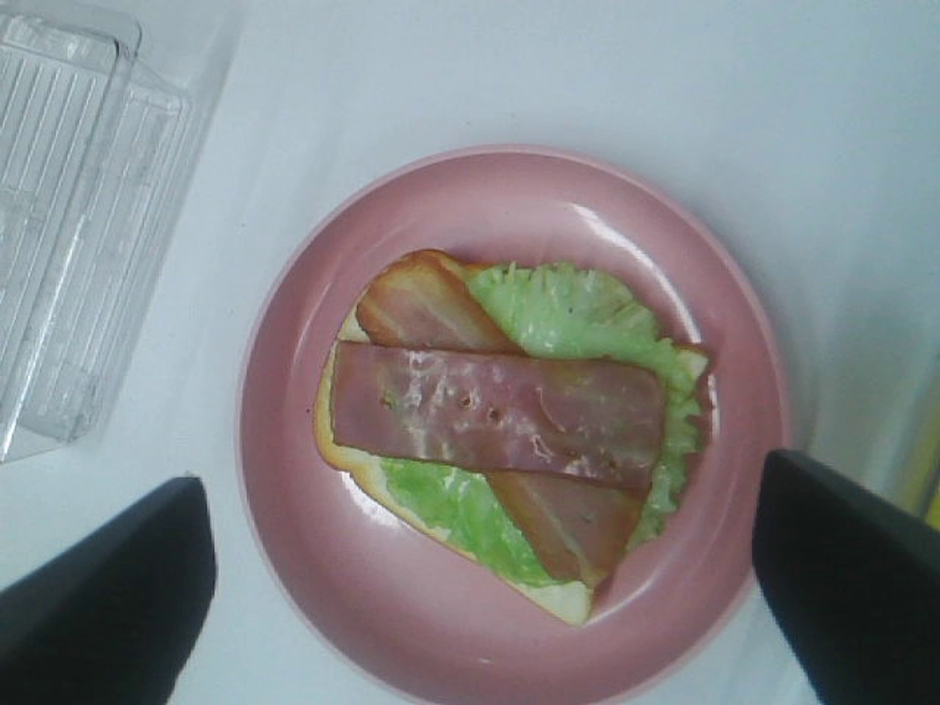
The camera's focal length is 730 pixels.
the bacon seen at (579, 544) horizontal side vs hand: Right.
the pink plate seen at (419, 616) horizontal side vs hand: Left.
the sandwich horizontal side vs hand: Right.
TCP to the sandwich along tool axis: 13.4 cm.
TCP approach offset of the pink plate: 12.6 cm.
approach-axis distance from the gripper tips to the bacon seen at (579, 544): 10.9 cm.
